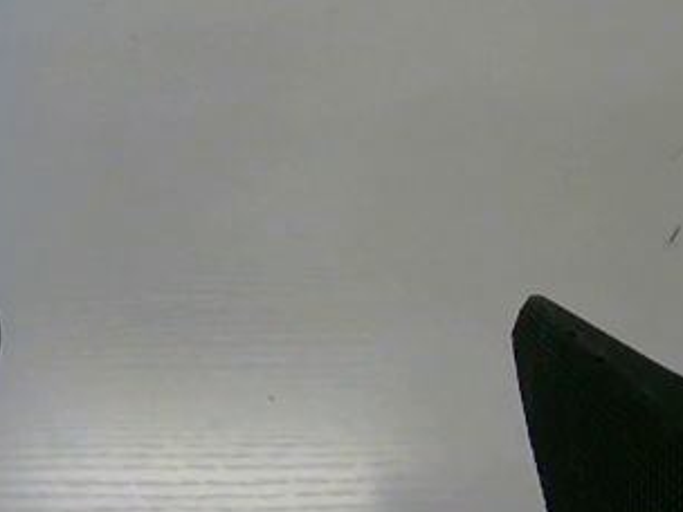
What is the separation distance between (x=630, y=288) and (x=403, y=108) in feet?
0.418

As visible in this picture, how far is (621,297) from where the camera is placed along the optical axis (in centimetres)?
36.7

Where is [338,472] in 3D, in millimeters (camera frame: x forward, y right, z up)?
(367, -2, -88)

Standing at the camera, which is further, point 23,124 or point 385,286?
point 23,124

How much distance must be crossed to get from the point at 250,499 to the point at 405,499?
0.064m

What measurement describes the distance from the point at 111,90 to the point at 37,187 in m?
0.062

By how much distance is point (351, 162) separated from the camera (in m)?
0.406

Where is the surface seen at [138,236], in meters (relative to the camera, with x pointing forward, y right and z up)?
(0.415, -0.097, 0.009)

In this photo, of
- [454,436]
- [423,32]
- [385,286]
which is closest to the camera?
[454,436]

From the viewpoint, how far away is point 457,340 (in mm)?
374

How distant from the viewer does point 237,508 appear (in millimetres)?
370

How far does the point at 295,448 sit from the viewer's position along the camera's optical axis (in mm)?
373

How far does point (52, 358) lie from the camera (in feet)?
1.329

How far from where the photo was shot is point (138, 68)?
443 millimetres

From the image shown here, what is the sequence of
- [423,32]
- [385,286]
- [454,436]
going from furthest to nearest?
[423,32] → [385,286] → [454,436]

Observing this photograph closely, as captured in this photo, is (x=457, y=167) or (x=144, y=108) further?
(x=144, y=108)

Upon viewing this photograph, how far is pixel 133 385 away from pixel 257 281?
7.2cm

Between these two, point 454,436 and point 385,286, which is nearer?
point 454,436

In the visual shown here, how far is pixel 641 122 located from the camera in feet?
1.269

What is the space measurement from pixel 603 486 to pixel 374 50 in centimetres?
33.5

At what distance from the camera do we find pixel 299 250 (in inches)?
15.67

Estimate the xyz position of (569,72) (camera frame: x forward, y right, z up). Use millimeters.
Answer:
(400, 102, 83)

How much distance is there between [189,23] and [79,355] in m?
0.177
